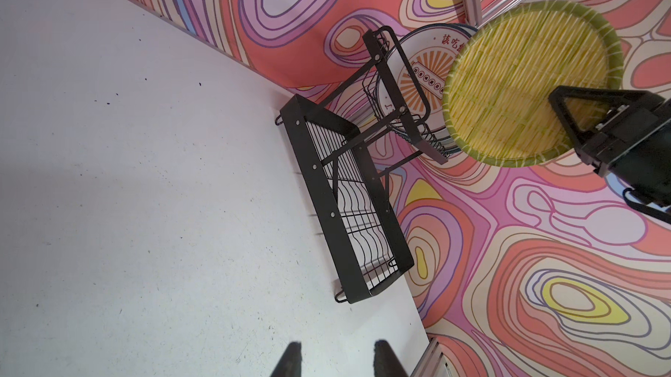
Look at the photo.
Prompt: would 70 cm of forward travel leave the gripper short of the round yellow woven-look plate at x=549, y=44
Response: no

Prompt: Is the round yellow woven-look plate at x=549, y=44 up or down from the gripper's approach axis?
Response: The gripper should go up.

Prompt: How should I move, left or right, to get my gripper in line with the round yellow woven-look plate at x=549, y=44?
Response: From what I can see, right.

